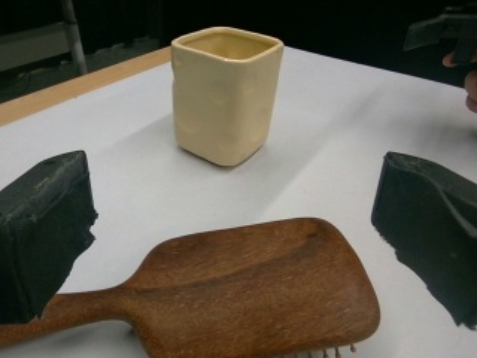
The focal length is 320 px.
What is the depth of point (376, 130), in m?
0.40
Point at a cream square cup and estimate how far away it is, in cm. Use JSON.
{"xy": [242, 85], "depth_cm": 26.4}
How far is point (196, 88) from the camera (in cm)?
28.4
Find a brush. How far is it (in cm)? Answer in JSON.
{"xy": [252, 291], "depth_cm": 17.2}
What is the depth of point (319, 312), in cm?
16.4
